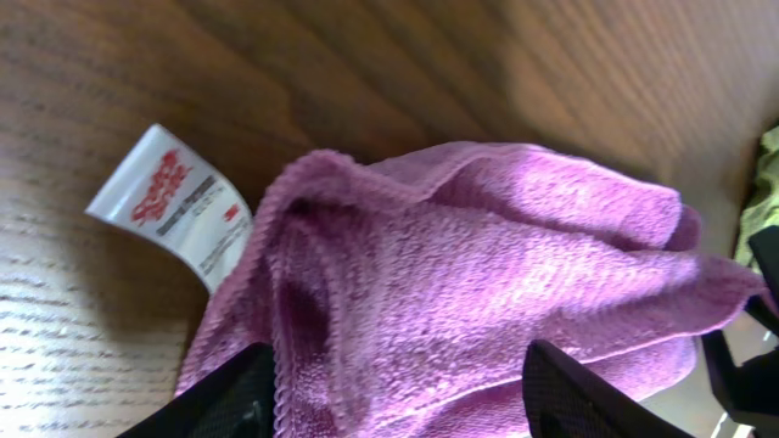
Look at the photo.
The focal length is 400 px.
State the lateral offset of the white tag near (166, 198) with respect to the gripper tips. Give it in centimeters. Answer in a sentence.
The left/right displacement of the white tag near (166, 198) relative to the tool tip is 5.0 cm left.
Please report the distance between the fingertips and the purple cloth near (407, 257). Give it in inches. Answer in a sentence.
Right now, the purple cloth near (407, 257) is 1.2 in from the gripper tips.
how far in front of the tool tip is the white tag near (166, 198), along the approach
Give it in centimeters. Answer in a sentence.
For the fingertips to be even with the white tag near (166, 198), the arm must advance 1.0 cm.
